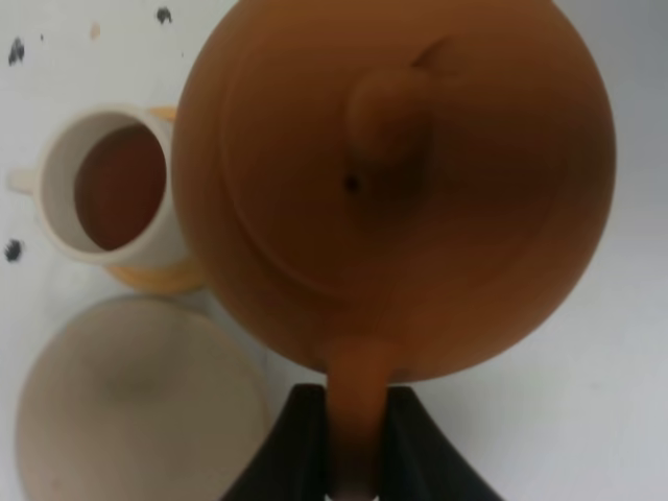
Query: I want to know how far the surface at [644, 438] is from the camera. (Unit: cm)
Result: 19.6 centimetres
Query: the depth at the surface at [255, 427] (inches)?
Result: 8.9 inches
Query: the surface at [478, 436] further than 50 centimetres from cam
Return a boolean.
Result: false
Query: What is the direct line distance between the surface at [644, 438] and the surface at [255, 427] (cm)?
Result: 12.6 centimetres
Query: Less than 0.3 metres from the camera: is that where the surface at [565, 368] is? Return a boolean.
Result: true
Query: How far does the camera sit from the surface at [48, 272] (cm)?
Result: 26.8 centimetres
